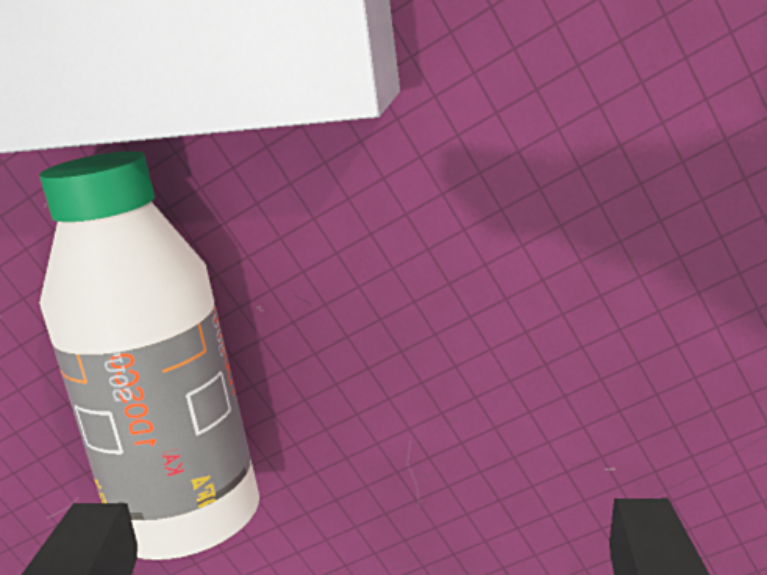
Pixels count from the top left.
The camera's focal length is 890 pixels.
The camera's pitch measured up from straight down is 24 deg.
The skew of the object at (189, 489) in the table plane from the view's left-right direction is 82 deg.
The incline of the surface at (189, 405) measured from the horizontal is 50 deg.
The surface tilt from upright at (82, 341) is 80 deg.
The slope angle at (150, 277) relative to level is 54 deg.
